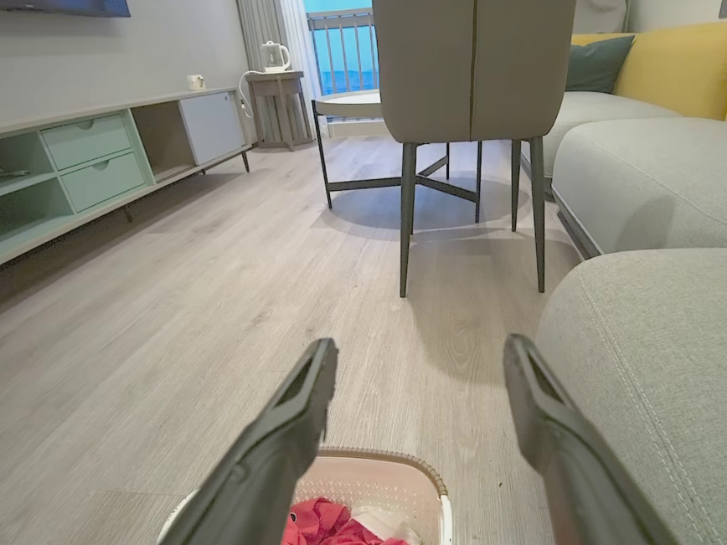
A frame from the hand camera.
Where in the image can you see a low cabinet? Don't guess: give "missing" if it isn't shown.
[48, 172]
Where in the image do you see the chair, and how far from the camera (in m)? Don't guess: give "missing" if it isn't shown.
[473, 55], 0.85m
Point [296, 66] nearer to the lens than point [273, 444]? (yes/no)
no
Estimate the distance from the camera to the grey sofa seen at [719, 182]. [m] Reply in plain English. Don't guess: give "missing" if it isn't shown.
0.68m.
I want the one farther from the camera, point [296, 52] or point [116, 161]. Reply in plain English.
point [296, 52]
